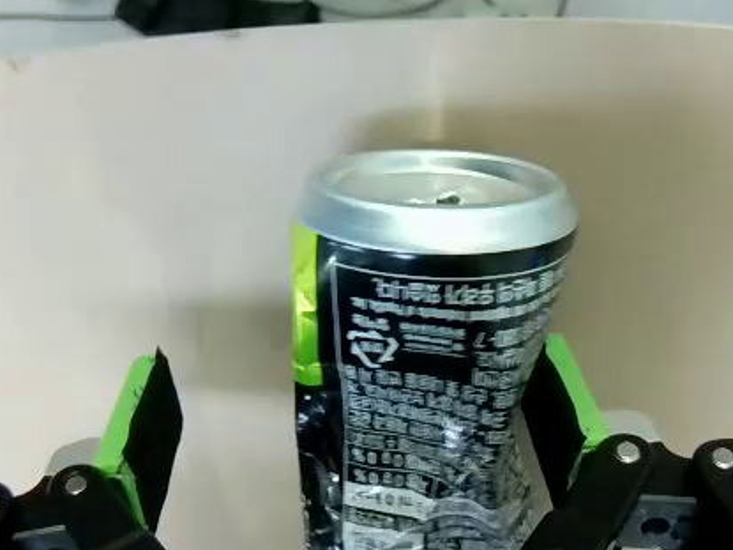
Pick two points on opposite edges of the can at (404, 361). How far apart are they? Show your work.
Physical span ≈ 4.0 cm
Opposite edges: (293, 358), (531, 365)
Span in pixels = √((531 − 293)² + (365 − 358)²) = 238 px
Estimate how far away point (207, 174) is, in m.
0.140
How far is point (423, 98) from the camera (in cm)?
13.1
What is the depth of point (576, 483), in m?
0.085
